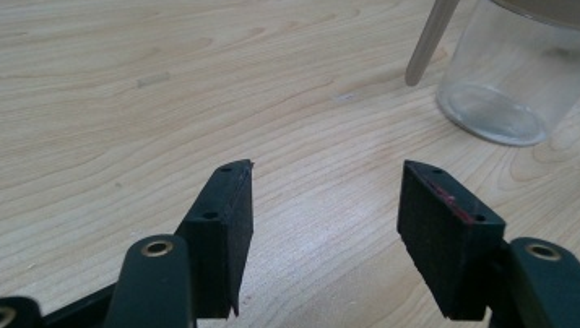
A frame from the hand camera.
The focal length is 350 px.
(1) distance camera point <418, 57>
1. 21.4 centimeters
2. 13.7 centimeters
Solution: 1
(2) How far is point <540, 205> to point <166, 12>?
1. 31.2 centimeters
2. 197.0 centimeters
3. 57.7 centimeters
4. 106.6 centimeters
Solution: 1
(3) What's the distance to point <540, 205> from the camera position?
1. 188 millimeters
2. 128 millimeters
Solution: 1
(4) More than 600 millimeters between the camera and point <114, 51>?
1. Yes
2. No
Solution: 2
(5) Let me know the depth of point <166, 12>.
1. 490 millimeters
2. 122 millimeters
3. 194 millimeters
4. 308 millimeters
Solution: 4
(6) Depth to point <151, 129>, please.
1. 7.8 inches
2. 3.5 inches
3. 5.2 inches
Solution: 1
